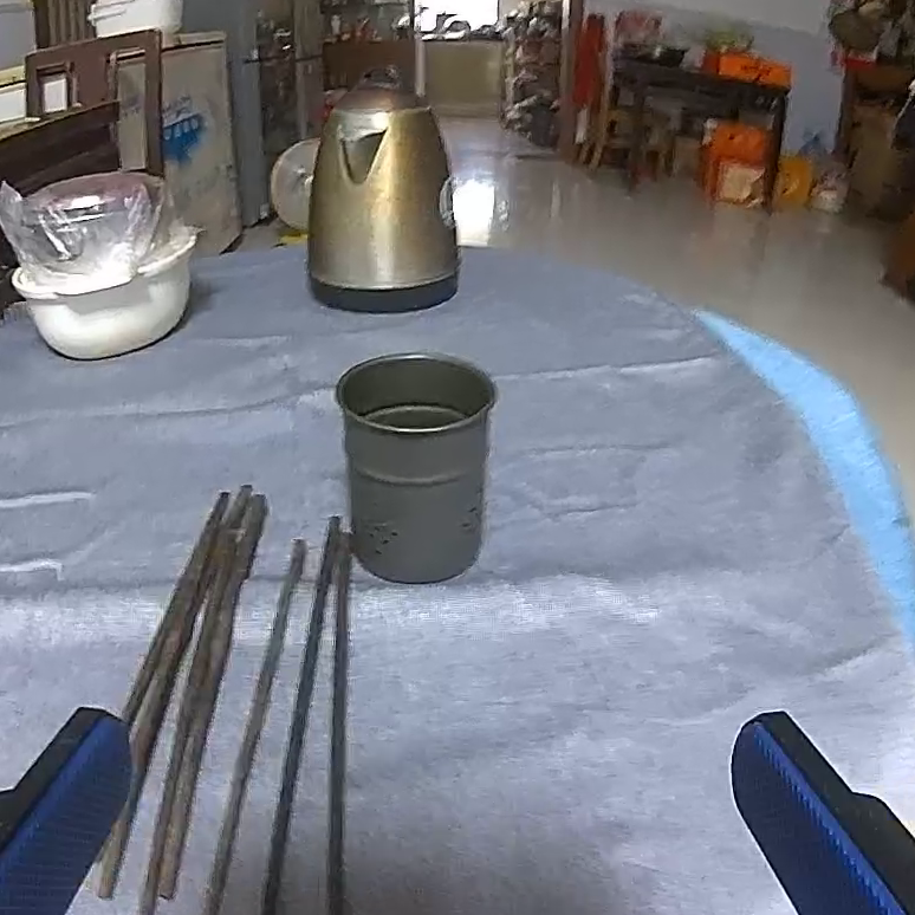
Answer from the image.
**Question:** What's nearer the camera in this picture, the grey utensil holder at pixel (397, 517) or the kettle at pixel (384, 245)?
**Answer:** grey utensil holder

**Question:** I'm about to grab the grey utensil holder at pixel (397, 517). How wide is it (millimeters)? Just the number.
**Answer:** 68

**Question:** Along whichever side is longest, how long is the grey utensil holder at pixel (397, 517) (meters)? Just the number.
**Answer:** 0.123

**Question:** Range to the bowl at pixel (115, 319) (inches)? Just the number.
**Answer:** 23.5

